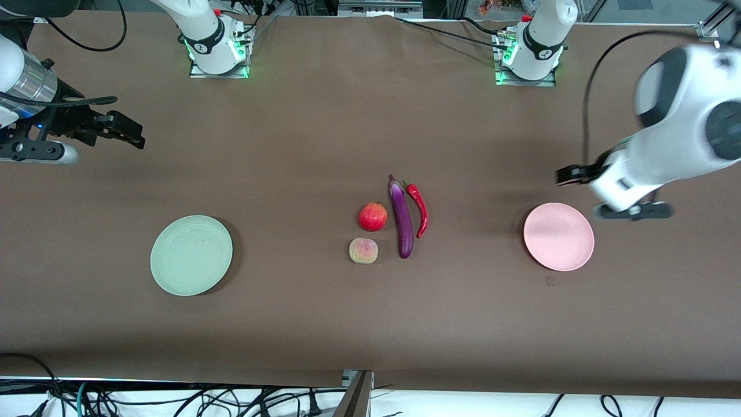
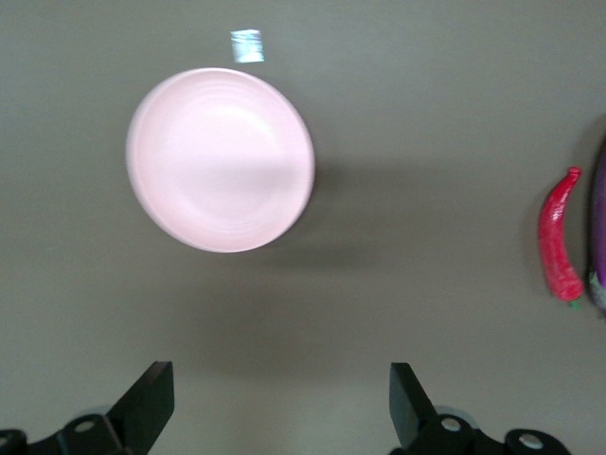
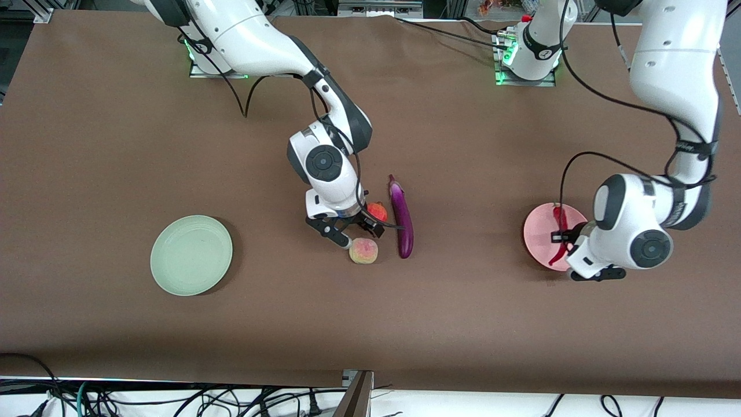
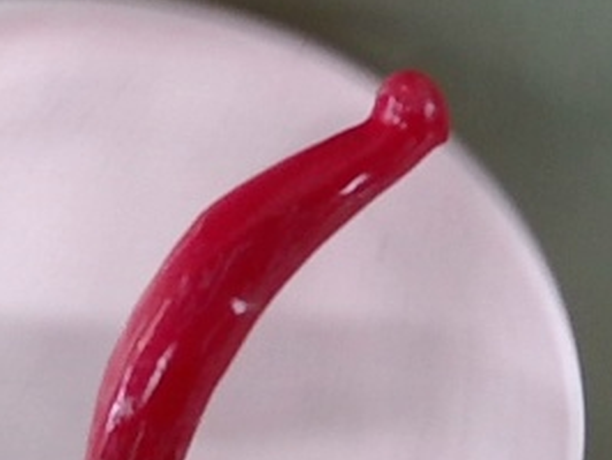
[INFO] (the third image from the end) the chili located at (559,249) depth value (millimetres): 427
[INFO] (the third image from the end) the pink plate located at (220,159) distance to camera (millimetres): 420
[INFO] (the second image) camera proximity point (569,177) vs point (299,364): point (569,177)
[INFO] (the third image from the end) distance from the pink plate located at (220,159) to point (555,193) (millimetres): 385
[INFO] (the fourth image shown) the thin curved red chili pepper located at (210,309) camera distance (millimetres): 136
